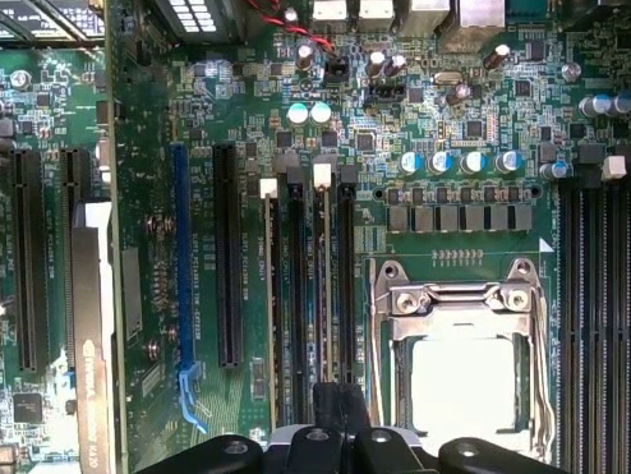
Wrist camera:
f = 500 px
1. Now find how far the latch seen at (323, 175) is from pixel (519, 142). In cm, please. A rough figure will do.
About 9cm, straight-line.
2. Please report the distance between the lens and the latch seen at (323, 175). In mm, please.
Roughly 191mm from the viewpoint.
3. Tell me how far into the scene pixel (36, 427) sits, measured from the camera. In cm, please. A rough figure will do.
Its depth is about 21cm.
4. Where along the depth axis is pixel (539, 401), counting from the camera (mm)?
213mm or so.
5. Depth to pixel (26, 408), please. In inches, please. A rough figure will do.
Looks like 8in.
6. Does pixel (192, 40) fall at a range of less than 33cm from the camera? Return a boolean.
true
